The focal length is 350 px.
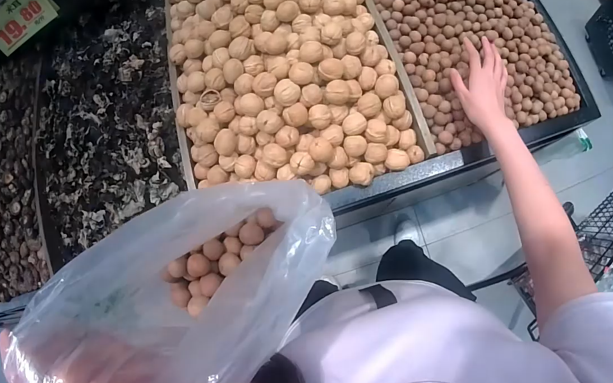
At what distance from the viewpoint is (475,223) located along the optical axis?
49.67 inches

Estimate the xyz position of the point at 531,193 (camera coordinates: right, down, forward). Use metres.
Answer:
(0.281, 0.004, 0.369)

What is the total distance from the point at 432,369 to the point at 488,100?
1.327 feet

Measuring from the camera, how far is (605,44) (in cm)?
111.1

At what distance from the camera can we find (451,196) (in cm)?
131.0

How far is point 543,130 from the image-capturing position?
1.697 ft

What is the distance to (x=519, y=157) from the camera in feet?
1.319

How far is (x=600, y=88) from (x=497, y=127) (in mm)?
1528

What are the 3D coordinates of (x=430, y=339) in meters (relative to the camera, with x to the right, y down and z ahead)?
(0.093, 0.116, 0.237)

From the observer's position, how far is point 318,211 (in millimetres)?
269

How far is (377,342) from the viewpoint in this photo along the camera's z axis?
256 millimetres

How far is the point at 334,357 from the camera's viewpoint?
255 mm

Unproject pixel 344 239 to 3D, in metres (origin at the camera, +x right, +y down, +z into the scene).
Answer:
(0.150, 0.188, 1.345)

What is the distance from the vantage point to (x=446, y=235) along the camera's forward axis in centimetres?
128.5
